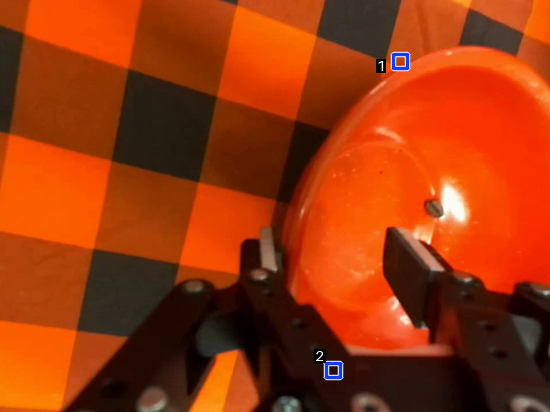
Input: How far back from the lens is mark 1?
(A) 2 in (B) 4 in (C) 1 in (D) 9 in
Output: (D) 9 in
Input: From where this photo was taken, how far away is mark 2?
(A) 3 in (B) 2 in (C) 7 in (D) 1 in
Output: (A) 3 in
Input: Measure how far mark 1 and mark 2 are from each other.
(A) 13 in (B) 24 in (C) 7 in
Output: (C) 7 in
